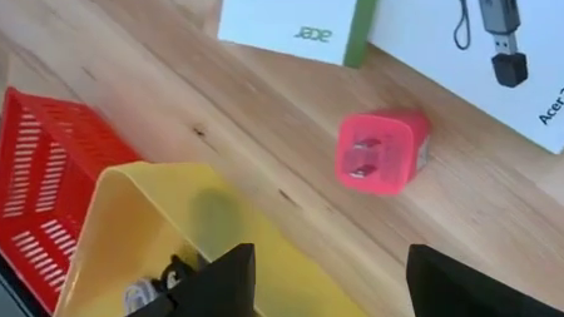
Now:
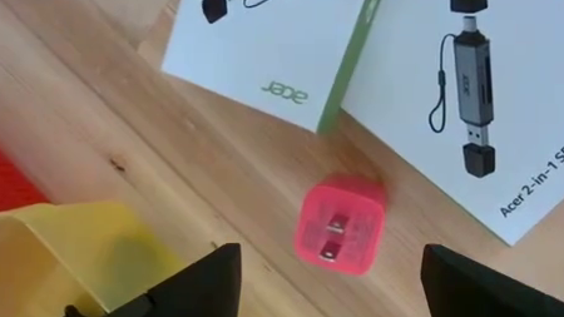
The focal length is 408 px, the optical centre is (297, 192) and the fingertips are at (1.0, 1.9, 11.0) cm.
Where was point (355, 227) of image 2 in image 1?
[387, 149]
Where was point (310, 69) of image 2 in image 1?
[331, 8]
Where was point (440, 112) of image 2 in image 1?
[464, 28]
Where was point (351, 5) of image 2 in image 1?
out of view
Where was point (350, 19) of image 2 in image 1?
out of view
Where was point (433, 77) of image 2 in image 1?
out of view
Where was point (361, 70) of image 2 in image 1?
[385, 4]
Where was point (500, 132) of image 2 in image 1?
[530, 38]
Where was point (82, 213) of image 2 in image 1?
[172, 170]
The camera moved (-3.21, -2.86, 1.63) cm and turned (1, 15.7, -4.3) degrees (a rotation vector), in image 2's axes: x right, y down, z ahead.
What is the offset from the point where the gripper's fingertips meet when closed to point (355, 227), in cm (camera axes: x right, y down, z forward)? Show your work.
In image 1: (387, 149)
Lens distortion: small
Corrected for the turn = (387, 149) rotated by (-1, -15.7, 4.3) degrees = (276, 160)
Shift in x = 276 - 355 = -79 px
Pixels from centre = 276 - 297 = -21 px
Depth = (focal length · move right - pixels from centre · move ahead) / shift = (408 · (-3.21) - (-21) · 1.63) / (-79) = (-1309.68 - (-34.23)) / (-79) = -1275.45 / (-79) = 16.1 cm
Right of the camera = (x - centre x) · depth / focal length = (355 - 297) · 16.1 / 408 = 2.3 cm
Down from the camera = (y - centre y) · depth / focal length = (227 - 192) · 16.1 / 408 = 1.4 cm
Offset = (right, down, depth) - fingertips = (2.3, 1.4, 16.1) - (1.0, 1.9, 11.0) = (1.3, -0.5, 5.1) cm
Would closing now pinch that exact spot? no
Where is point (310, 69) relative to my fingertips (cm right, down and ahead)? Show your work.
In image 1: (331, 8)
Lens distortion: small
Corrected for the turn = (331, 8) rotated by (-1, -15.7, 4.3) degrees = (232, 14)
Shift in x = 232 - 310 = -78 px
Pixels from centre = 232 - 297 = -65 px
Depth = (focal length · move right - pixels from centre · move ahead) / shift = (408 · (-3.21) - (-65) · 1.63) / (-78) = (-1309.68 - (-105.95)) / (-78) = -1203.73 / (-78) = 15.4 cm
Right of the camera = (x - centre x) · depth / focal length = (310 - 297) · 15.4 / 408 = 0.5 cm
Down from the camera = (y - centre y) · depth / focal length = (69 - 192) · 15.4 / 408 = -4.6 cm
Offset = (right, down, depth) - fingertips = (0.5, -4.6, 15.4) - (1.0, 1.9, 11.0) = (-0.5, -6.5, 4.4) cm
Would closing now pinch that exact spot? no
